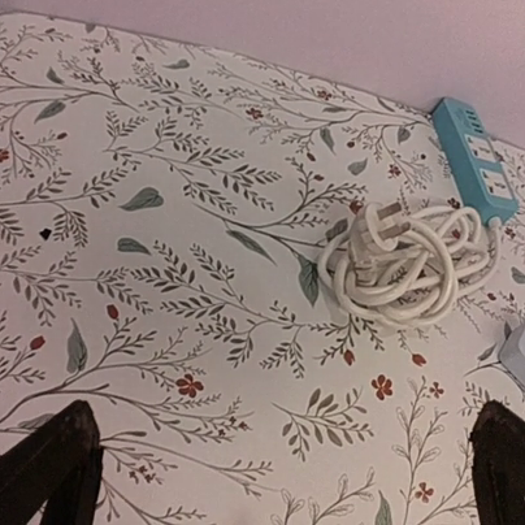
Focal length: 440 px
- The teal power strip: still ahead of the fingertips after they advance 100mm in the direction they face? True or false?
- True.
